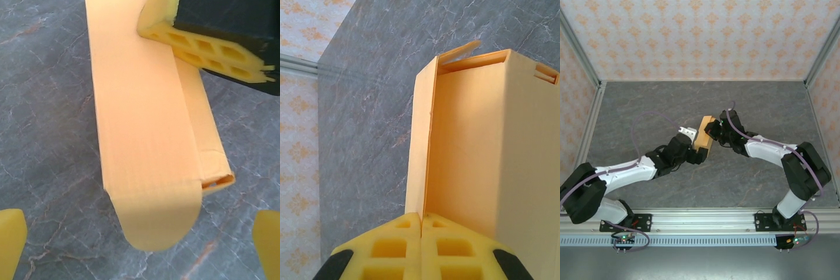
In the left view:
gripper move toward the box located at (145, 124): Right: 0.1in; up: 1.1in; forward: 1.0in.
